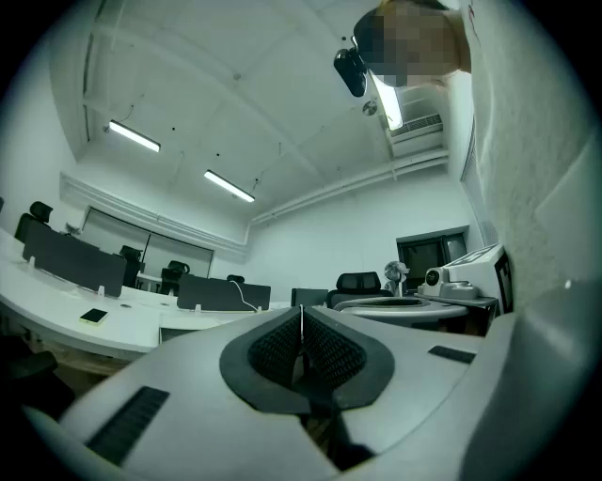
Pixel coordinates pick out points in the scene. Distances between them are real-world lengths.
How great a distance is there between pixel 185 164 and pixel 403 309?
14.279ft

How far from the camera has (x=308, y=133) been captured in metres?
2.207

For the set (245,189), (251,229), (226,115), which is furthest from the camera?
(251,229)

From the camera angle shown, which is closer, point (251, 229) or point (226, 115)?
point (226, 115)

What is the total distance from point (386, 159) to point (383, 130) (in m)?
0.665

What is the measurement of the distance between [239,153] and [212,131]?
725 millimetres

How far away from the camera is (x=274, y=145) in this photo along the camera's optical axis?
8.170 ft

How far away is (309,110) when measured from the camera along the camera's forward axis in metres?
1.820

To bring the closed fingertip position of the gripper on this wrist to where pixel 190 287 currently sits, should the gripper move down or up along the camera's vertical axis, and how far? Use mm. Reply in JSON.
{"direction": "down", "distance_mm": 278}

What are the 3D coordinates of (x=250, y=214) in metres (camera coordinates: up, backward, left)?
(0.856, -4.703, 1.736)

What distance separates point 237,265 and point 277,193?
259.3 centimetres

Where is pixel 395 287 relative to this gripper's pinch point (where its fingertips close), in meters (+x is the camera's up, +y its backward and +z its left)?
(-0.371, -0.961, -0.815)

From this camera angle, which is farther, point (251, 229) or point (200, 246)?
point (251, 229)

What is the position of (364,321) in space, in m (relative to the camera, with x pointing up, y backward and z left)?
(-0.051, -0.076, -0.039)

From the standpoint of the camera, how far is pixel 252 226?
4.721 meters

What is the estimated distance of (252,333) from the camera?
2.64 inches

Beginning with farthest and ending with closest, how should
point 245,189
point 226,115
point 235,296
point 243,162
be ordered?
point 245,189 → point 243,162 → point 226,115 → point 235,296

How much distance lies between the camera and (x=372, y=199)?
8.263 feet

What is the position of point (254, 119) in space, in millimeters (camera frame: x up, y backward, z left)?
(1985, -1875, 770)

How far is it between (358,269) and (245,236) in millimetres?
3570

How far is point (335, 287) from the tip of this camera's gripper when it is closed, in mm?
2537

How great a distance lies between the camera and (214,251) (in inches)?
153.57

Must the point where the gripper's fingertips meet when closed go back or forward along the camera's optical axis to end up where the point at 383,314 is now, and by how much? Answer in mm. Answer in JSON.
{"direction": "back", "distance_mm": 19}

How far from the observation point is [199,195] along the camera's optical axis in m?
3.459

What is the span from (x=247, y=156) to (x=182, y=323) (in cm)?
323.4

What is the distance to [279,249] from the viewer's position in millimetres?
3595
